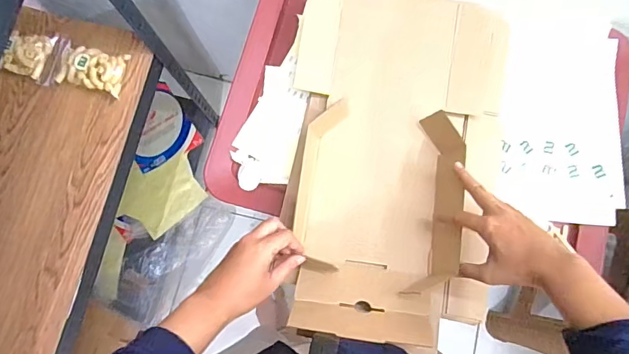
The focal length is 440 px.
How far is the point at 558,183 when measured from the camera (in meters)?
0.58

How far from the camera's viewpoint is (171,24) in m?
0.95

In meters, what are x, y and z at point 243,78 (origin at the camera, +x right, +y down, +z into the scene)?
(-0.096, -0.136, 0.608)

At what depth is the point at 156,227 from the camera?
112.5cm

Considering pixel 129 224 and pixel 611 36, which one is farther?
pixel 129 224

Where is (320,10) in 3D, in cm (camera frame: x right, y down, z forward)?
(0.9, -22.4, 58.9)

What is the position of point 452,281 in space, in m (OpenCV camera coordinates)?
(0.169, 0.127, 0.536)

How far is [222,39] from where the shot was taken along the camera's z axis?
0.98 meters

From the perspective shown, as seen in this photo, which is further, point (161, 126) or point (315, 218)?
point (161, 126)

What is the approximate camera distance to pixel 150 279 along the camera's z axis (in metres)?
1.13

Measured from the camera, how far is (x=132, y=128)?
0.80 metres

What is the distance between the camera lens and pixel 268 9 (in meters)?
0.63

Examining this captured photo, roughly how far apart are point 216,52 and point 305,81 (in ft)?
1.63

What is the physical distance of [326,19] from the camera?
23.24 inches

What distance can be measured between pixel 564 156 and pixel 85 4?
1078mm

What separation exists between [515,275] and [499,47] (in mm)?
314

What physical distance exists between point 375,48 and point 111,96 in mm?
482

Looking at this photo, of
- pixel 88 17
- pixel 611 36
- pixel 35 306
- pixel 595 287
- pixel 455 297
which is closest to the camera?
pixel 595 287

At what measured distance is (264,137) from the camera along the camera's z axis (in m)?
0.60

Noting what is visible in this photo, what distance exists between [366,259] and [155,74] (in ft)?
1.89

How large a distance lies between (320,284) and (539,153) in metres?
0.34

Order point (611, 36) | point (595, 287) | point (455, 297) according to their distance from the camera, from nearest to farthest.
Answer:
point (595, 287), point (455, 297), point (611, 36)

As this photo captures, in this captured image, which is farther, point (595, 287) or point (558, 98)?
point (558, 98)
